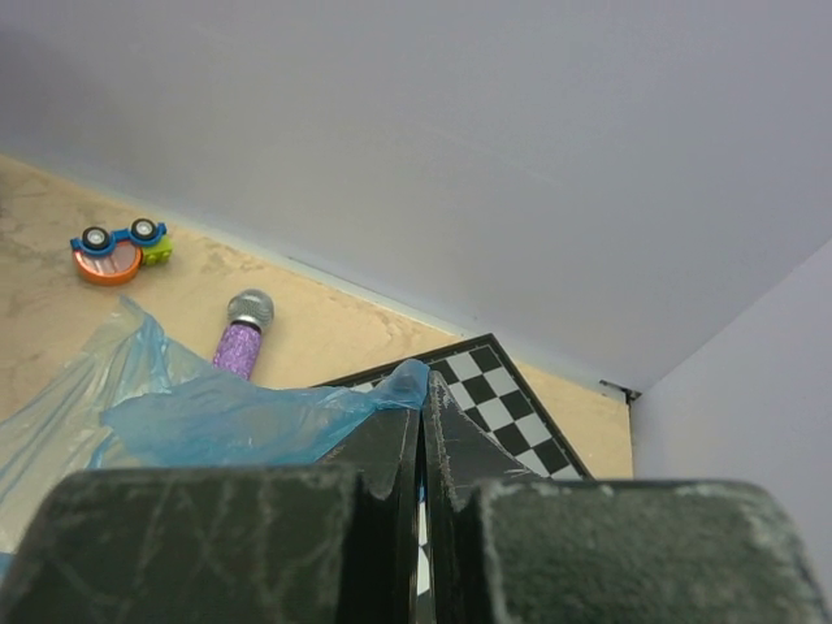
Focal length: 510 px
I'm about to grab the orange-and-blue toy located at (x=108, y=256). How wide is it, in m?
about 0.055 m

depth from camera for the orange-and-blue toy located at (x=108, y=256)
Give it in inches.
about 21.5 in

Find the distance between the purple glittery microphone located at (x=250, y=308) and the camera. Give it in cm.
about 56.0 cm

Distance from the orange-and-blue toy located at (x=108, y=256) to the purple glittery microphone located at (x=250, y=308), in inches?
about 6.3 in

